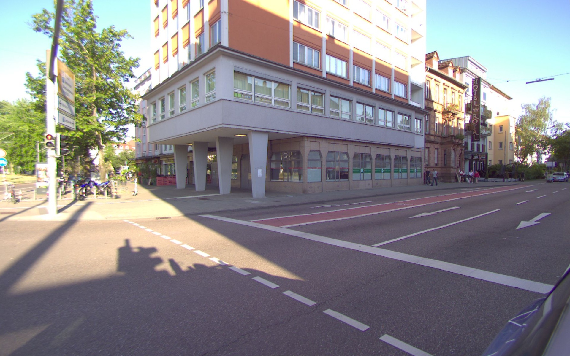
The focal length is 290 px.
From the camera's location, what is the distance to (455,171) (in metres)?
36.2

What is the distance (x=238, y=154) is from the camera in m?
27.1

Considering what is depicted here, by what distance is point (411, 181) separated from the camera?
3141 cm

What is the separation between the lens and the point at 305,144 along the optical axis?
2090 centimetres

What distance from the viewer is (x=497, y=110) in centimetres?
5164

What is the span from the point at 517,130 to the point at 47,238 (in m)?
67.2

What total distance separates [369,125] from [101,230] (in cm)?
2204

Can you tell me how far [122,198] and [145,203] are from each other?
5385 mm

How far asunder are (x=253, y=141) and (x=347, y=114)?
9.94 metres

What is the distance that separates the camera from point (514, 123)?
52.3 m

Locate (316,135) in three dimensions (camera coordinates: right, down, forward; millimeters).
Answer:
(2594, -2783, 21732)

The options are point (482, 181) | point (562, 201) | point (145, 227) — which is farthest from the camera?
point (482, 181)

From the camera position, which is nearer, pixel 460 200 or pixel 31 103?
pixel 460 200

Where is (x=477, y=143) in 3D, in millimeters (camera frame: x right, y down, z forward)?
(30111, -4615, 45216)

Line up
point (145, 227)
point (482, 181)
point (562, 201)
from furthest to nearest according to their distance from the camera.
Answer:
point (482, 181) > point (562, 201) > point (145, 227)

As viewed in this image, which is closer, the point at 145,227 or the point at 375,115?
the point at 145,227

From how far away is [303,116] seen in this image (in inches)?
794

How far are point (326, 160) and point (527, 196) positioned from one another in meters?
12.5

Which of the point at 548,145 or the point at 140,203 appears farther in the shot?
the point at 548,145

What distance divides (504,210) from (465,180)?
30.0 m

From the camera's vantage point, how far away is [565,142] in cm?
4639

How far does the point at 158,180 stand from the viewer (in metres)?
34.6

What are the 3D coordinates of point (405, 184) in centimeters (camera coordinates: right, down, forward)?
(1267, 95, 3001)
